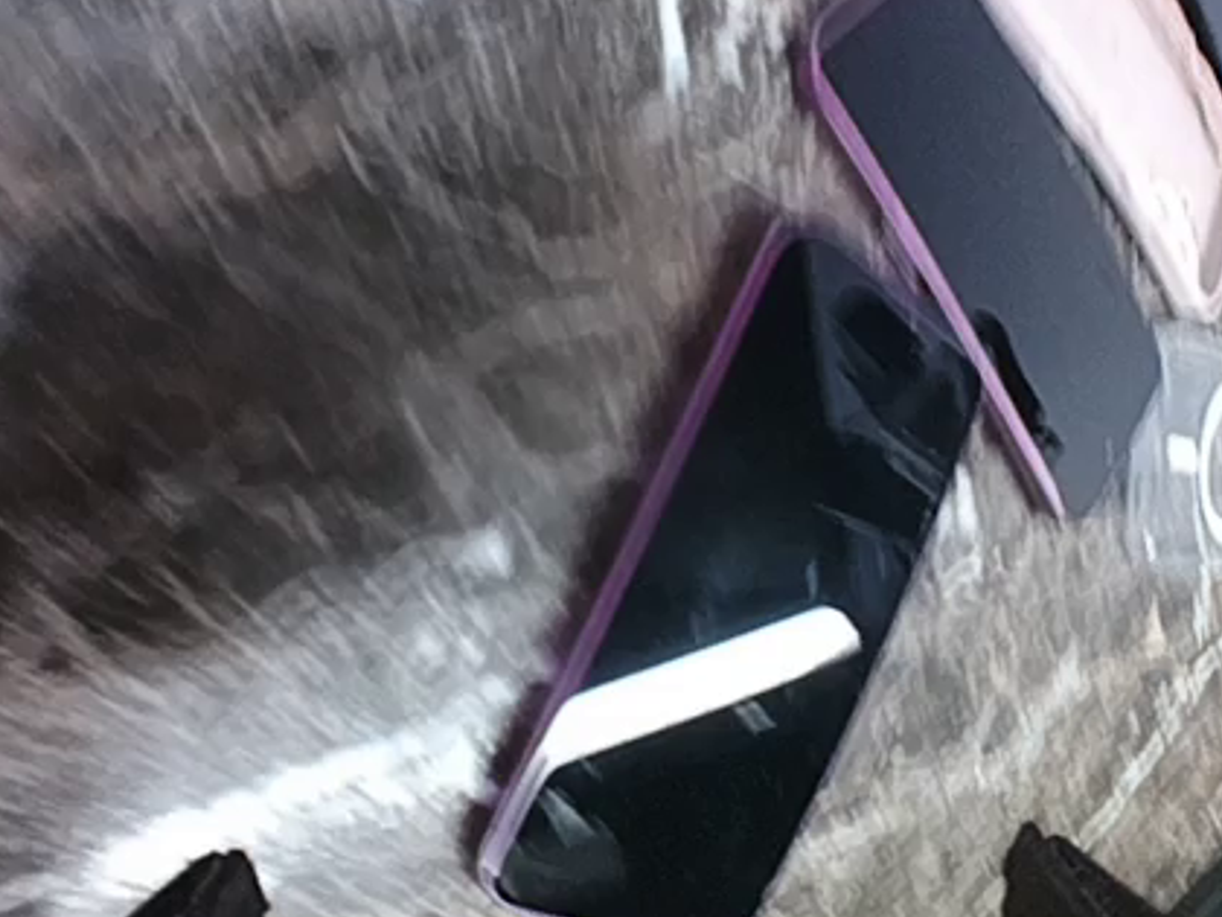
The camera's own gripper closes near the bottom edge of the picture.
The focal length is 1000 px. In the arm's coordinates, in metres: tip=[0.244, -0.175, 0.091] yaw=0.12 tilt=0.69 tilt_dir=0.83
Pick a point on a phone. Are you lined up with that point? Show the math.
Phone: pixel (659, 793)
Where the gripper would land if lowered vertically: (383, 708)
Gap right in the image ≈ 0.050 m
Gap up in the image ≈ -0.024 m
Image right, in the arm's axes = (cos(yaw), sin(yaw)) = (cos(0.12), sin(0.12)) = (0.993, 0.120)
Image up, in the arm's axes = (-sin(yaw), cos(yaw)) = (-0.120, 0.993)
Move = gap right · image right + gap up · image up = 0.050 · (0.993, 0.120) + (-0.024) · (-0.120, 0.993) = (0.053, -0.018) m
Target = tip + move = (0.244, -0.175) + (0.053, -0.018) = (0.297, -0.193) m
Distance to move = √(0.053² + (-0.018)²) = 0.056 m
Lined up (within 0.02 m)? 0.056 ≥ 0.02, so no
